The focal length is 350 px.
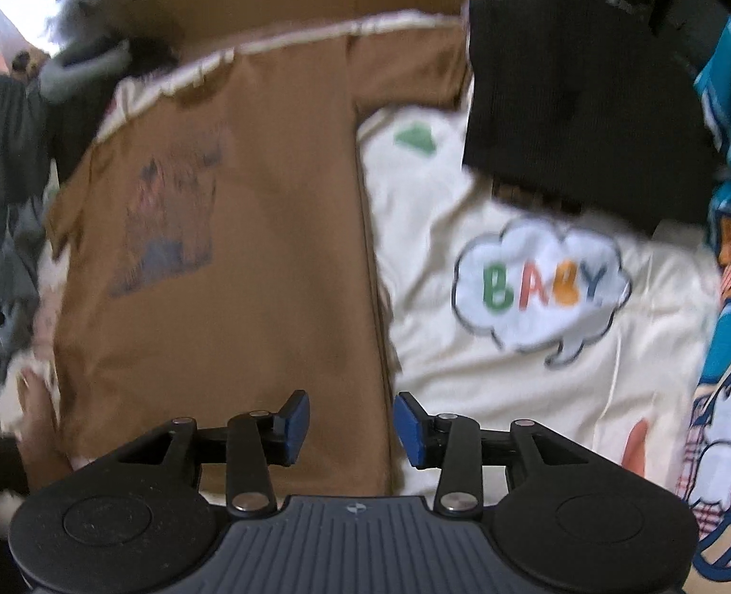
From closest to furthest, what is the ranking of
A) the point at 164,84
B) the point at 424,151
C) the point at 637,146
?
the point at 637,146 → the point at 424,151 → the point at 164,84

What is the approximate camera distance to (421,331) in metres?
0.308

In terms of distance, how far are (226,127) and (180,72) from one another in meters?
0.333

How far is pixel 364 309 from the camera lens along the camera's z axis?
317 millimetres

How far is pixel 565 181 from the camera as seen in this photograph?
0.875 ft

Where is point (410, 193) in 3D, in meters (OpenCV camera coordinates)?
(0.045, -0.105, 0.344)

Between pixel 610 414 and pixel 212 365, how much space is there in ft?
1.269

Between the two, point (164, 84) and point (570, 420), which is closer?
point (570, 420)

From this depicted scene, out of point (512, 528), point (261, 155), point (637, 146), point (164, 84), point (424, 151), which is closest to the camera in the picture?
point (512, 528)

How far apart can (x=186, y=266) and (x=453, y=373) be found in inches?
12.84

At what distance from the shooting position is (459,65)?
373mm

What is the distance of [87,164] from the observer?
527 millimetres

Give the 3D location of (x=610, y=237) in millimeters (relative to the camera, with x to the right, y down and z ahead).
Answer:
(235, -60, 276)

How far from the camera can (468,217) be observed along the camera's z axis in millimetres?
324

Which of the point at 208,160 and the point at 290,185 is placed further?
the point at 208,160

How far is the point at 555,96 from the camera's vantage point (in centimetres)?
24.8

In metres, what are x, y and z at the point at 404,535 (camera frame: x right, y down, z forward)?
(0.006, 0.038, 0.047)

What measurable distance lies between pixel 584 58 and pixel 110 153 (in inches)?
30.72

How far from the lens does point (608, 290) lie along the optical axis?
270mm

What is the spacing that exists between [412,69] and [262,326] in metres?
0.364

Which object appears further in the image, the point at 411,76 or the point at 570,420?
the point at 411,76

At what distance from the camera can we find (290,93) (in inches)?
17.24

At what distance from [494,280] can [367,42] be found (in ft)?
1.337
